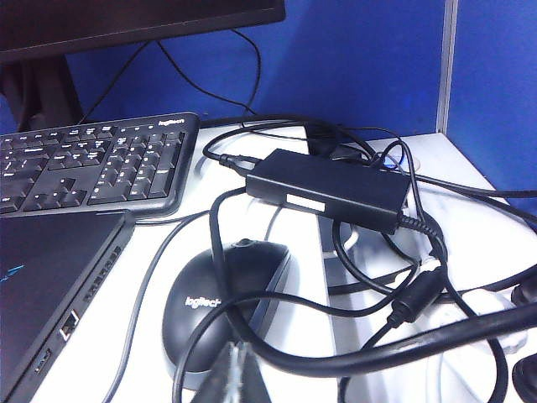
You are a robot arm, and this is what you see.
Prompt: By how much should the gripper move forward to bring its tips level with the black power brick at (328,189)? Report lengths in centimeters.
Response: around 21 cm

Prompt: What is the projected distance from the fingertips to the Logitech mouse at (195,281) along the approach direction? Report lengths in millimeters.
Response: around 96 mm

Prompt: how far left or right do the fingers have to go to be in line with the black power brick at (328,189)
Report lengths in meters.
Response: right: 0.05 m

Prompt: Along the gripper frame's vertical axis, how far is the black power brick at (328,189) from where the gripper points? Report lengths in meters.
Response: down: 0.07 m

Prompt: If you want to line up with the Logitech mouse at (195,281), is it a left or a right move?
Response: left

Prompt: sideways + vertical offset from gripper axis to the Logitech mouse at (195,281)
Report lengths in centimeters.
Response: left: 4 cm, down: 7 cm

